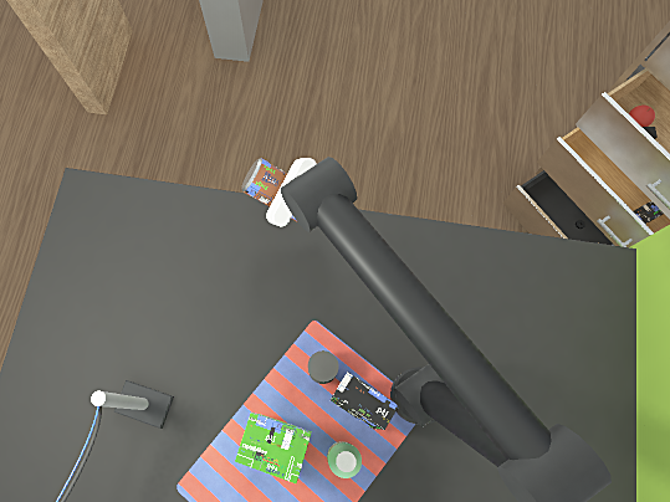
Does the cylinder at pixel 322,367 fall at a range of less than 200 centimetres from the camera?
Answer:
yep
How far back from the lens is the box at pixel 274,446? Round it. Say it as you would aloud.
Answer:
seventy-seven centimetres
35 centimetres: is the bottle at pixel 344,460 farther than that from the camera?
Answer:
yep
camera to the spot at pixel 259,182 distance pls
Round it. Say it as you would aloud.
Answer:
ninety-one centimetres
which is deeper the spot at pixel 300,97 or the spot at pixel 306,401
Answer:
the spot at pixel 300,97
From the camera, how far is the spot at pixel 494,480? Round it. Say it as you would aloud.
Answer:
ninety-three centimetres
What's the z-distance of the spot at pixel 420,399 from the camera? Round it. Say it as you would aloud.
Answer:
eighty-four centimetres
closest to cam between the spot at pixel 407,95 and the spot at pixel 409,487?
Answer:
the spot at pixel 409,487
